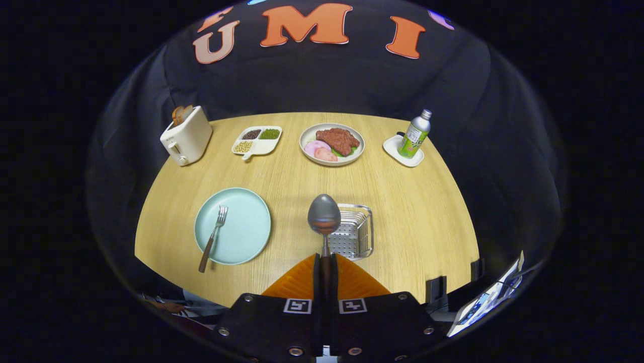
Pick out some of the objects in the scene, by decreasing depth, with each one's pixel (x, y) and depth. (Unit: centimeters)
1. white divided dish: [308, 135], 49.9 cm
2. white divided dish: [391, 145], 49.9 cm
3. white divided dish: [259, 146], 46.8 cm
4. cooked meat: [341, 140], 46.7 cm
5. green bottle: [418, 129], 36.1 cm
6. fork with brown handle: [223, 209], 34.1 cm
7. light blue plate: [245, 232], 31.6 cm
8. metal wire basket: [353, 239], 31.6 cm

